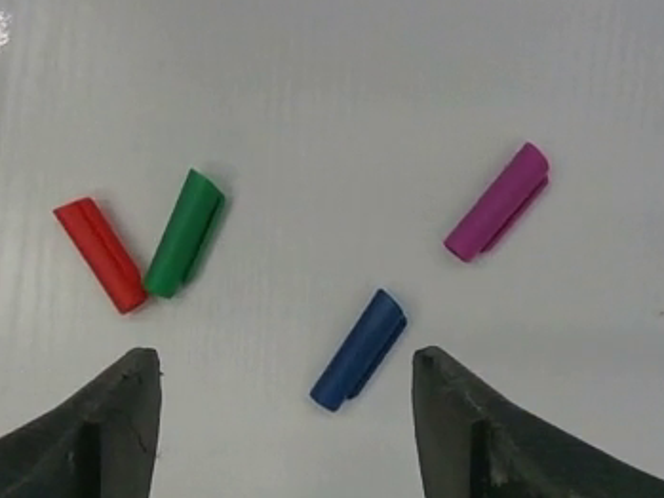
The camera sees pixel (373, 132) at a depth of 0.250 m.
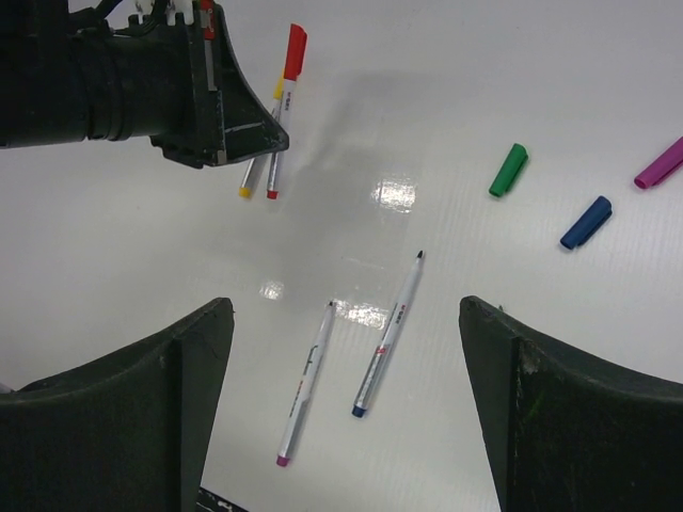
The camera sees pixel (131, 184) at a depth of 0.450 m.
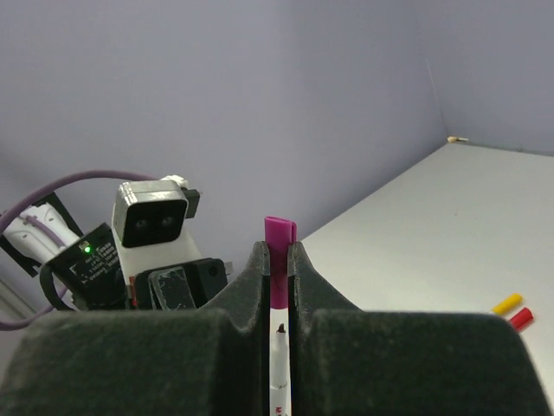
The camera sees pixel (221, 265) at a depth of 0.244 m.
